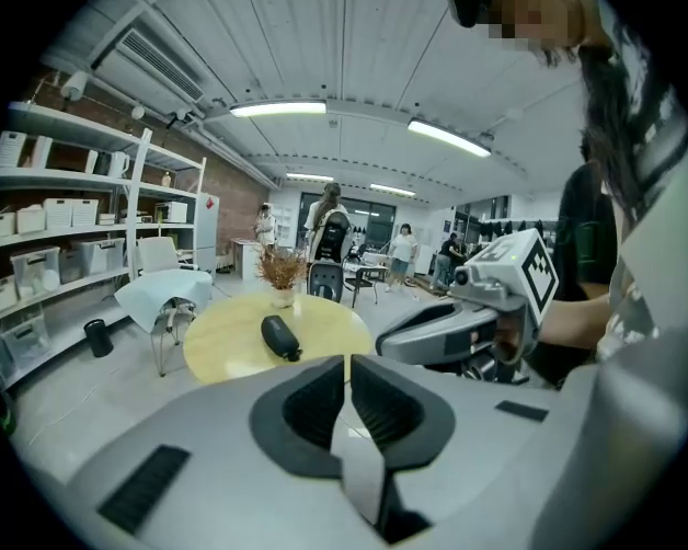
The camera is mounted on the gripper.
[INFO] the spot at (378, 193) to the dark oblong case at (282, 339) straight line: 16 ft
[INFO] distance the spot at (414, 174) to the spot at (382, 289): 9 ft
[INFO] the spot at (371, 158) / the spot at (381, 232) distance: 7 ft
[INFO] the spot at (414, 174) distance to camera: 11 ft
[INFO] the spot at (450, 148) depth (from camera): 6 ft
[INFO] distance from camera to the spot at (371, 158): 10 ft
